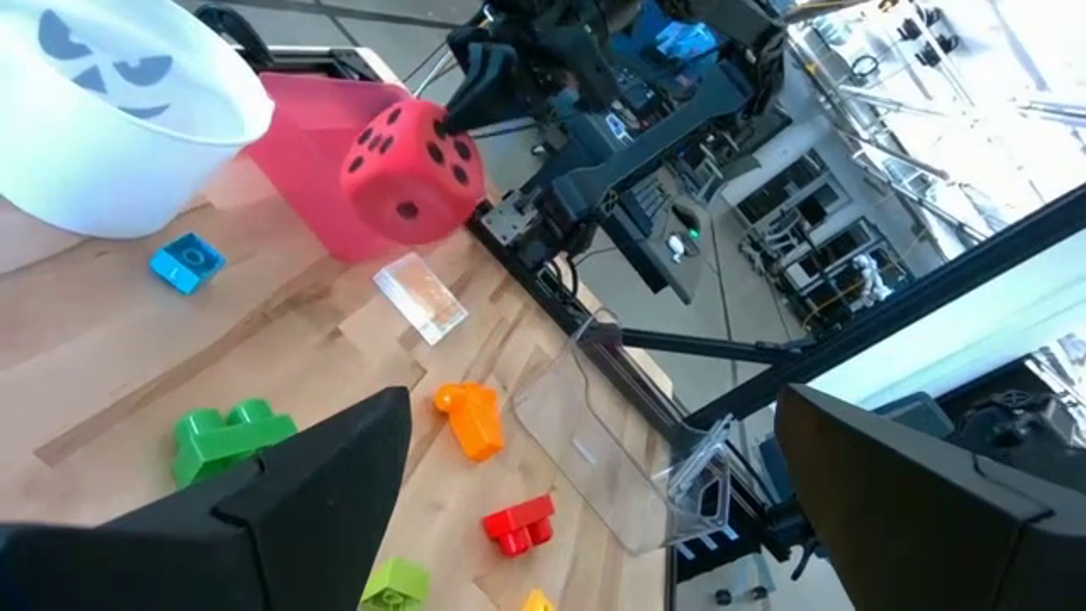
Q1. What's the grasp width for the blue brick (inches)? Just the number.
A1. 1.4

Q2. the red die at 413,167, width
In inches, please. Just the number.
A2. 4.2

Q3. the depth at the blue brick (inches)? Just the number.
A3. 15.0

Q4. Range to the red die at 413,167 (inches)? Just the number.
A4. 15.0

